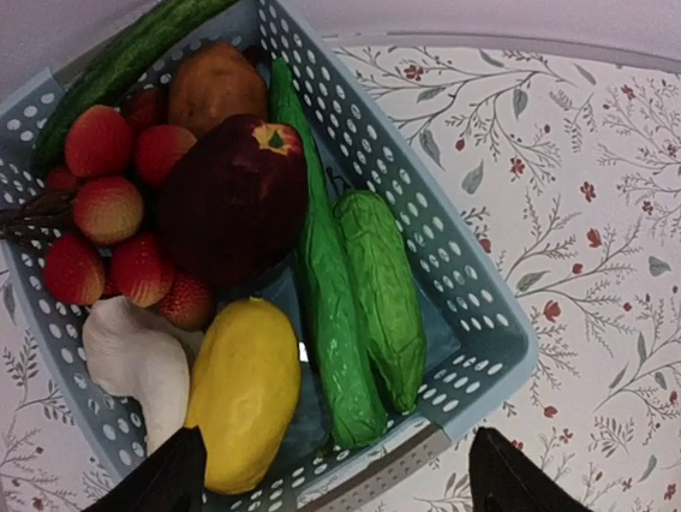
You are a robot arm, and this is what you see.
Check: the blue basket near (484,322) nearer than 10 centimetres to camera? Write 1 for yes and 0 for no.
0
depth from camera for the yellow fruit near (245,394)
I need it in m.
0.187 metres
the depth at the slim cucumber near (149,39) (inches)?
7.6 inches
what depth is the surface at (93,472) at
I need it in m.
0.225 metres
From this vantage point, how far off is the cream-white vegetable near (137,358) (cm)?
18.8 centimetres
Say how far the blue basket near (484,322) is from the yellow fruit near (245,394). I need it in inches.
5.2 inches
